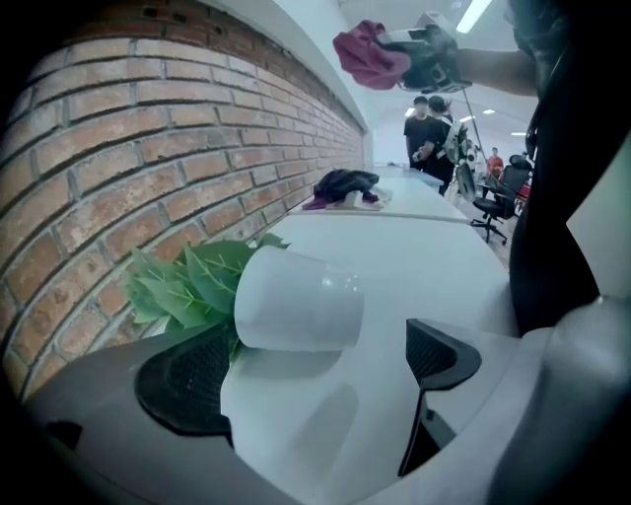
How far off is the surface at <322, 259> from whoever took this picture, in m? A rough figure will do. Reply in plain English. About 0.31 metres from the camera.
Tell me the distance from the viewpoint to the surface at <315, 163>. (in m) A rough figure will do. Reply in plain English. Depth: 0.75 metres.
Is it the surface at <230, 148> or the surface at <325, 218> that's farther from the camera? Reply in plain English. the surface at <325, 218>
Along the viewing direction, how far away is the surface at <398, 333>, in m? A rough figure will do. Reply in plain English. Roughly 0.16 metres.
